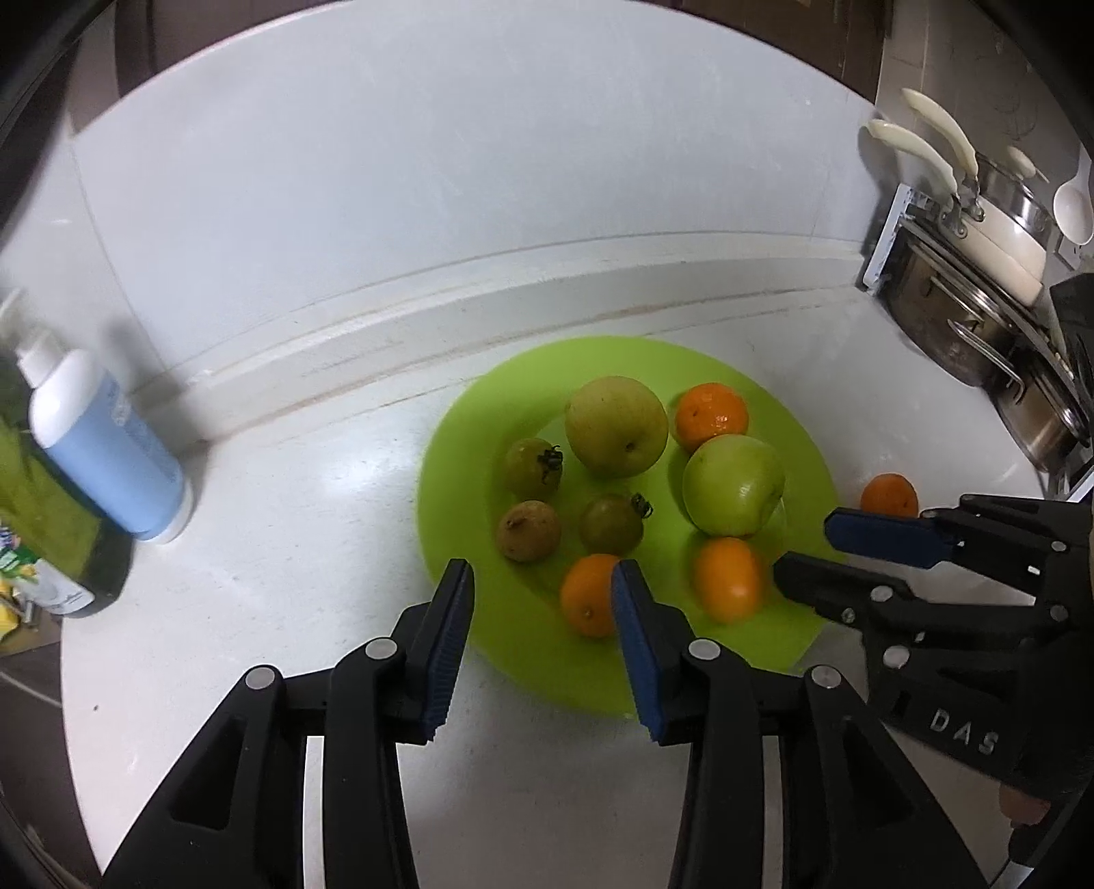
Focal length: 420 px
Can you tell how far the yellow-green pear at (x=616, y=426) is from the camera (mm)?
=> Estimated at 186 millimeters.
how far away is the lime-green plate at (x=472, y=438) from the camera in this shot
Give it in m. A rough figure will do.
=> Roughly 0.21 meters from the viewpoint.
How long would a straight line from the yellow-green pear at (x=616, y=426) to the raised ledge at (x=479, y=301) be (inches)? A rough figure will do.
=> I'd say 5 inches.
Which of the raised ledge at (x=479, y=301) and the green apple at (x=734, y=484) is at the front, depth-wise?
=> The green apple is nearer.
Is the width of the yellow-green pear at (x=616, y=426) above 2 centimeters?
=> Yes.
